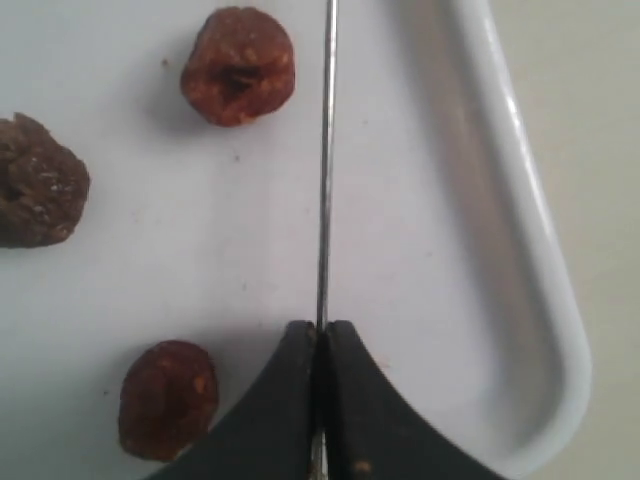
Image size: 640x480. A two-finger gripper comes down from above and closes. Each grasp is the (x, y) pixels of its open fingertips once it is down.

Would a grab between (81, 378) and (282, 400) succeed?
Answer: Yes

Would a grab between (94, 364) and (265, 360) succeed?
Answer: Yes

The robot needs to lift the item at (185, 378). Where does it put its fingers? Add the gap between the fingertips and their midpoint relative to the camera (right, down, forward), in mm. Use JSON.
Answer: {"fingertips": [[105, 332], [251, 429]], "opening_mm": 47, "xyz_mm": [-37, 43, 133]}

